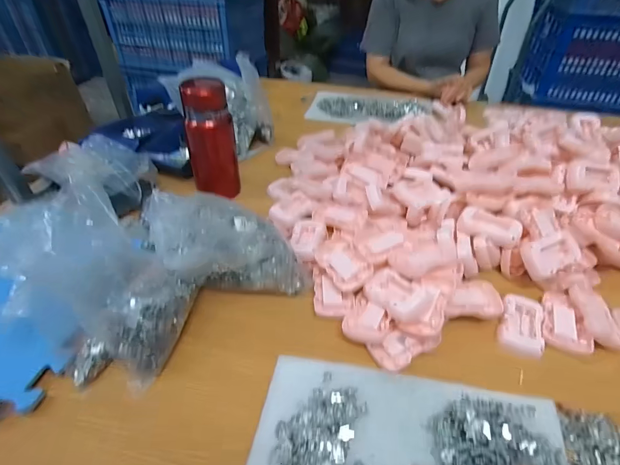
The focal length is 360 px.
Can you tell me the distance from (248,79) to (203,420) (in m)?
0.71

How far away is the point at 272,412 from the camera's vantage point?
0.38 m

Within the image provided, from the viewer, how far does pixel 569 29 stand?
2020 millimetres

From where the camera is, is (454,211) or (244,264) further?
(454,211)

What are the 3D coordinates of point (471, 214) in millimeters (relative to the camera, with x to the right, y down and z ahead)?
(255, -28, 574)

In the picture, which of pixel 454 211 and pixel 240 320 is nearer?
pixel 240 320

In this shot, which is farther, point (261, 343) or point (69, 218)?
point (261, 343)

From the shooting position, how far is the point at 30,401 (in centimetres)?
39.5

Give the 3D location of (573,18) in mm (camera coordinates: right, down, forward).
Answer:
(1450, -1182, 2002)

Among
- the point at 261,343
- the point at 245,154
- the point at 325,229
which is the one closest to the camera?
the point at 261,343

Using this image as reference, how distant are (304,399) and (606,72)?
8.702ft

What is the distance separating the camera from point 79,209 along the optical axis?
15.08 inches

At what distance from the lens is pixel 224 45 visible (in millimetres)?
2398

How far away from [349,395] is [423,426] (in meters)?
0.08

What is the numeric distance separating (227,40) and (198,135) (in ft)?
6.91

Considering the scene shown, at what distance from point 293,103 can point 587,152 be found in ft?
2.47

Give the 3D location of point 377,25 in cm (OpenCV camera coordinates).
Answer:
(22.6, -68.9, 121.1)

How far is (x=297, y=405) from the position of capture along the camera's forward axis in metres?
0.39

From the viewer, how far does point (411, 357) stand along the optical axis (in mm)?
435

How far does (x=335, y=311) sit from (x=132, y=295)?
0.25 m

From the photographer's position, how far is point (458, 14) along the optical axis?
3.838 feet

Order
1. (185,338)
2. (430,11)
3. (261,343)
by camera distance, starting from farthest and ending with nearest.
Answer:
1. (430,11)
2. (261,343)
3. (185,338)

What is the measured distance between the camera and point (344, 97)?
108.5cm
